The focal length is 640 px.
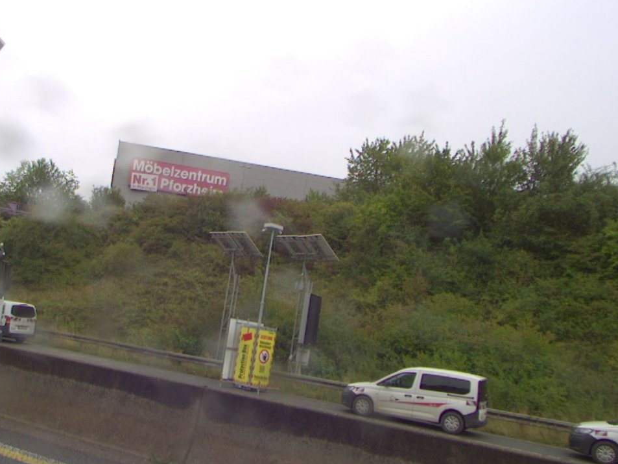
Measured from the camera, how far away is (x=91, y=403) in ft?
21.9

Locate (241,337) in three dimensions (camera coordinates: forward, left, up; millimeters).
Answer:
(23549, 2491, -3760)

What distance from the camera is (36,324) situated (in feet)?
93.8

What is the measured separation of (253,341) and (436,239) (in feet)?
57.7

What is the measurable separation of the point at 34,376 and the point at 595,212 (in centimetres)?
3146

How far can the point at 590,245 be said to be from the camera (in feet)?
109

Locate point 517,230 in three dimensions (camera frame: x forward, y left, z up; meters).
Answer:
(35.05, -10.36, -0.03)

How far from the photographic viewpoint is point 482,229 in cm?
3420

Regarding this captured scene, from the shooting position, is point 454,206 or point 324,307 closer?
point 324,307

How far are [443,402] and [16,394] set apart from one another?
15.2 m

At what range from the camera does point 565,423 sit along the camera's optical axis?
2134 centimetres

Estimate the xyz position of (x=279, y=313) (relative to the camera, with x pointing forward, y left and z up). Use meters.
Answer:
(30.61, 1.45, -3.71)

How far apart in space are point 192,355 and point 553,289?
16.8m

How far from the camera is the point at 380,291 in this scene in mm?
33708

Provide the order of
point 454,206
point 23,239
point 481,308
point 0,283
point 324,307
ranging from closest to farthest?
point 0,283 < point 481,308 < point 324,307 < point 454,206 < point 23,239

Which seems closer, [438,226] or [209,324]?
[209,324]

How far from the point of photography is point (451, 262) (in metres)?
35.6

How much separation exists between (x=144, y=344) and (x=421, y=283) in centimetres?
1427

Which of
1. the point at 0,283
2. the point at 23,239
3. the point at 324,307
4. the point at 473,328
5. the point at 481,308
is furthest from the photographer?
the point at 23,239

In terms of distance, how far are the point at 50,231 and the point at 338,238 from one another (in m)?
20.0

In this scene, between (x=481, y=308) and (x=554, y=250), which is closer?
(x=481, y=308)

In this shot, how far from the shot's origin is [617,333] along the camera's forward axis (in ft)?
93.1

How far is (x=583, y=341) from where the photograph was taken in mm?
28736
